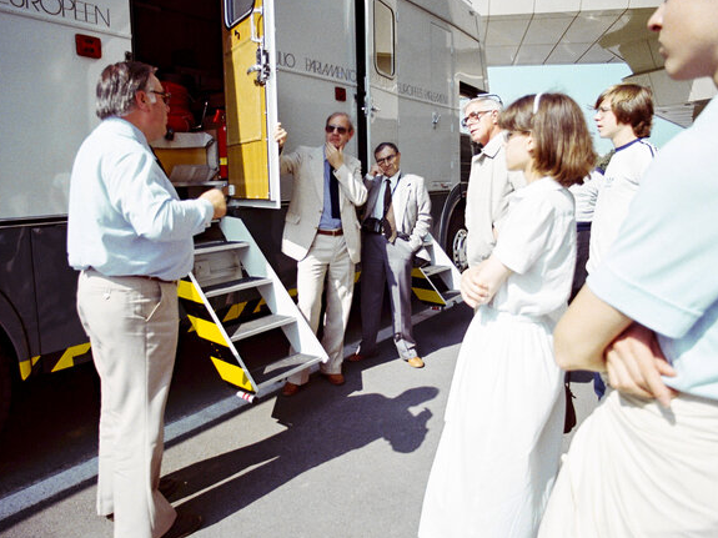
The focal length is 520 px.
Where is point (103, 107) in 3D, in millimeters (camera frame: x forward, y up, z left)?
(2073, 662, 1053)

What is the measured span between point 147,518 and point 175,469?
0.63 metres

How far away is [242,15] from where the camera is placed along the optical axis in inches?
144

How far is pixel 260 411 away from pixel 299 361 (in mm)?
524

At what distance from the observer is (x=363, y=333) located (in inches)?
177

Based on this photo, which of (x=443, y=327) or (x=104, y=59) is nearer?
(x=104, y=59)

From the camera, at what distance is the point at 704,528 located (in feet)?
2.67

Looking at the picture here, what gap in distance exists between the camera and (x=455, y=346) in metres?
4.81

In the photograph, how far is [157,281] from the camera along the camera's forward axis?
2.10 m

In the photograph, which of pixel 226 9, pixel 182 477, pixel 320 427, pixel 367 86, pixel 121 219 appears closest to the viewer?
pixel 121 219

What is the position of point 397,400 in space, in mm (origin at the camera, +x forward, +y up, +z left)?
(3677, -913, -264)

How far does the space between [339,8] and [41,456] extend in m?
3.86

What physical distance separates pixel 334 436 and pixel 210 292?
1138mm

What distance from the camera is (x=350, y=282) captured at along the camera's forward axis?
406cm

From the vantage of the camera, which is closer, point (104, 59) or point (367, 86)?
point (104, 59)

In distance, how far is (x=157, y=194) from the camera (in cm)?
190

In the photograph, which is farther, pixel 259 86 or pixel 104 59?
pixel 259 86

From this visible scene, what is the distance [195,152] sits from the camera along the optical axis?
429cm

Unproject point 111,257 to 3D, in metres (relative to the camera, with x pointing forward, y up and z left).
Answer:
(1.95, 0.04, 0.95)

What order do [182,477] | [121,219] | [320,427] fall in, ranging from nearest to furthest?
[121,219] → [182,477] → [320,427]

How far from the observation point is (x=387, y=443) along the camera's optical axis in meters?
3.09

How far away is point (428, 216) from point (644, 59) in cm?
1333

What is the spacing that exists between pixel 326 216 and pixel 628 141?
2021mm
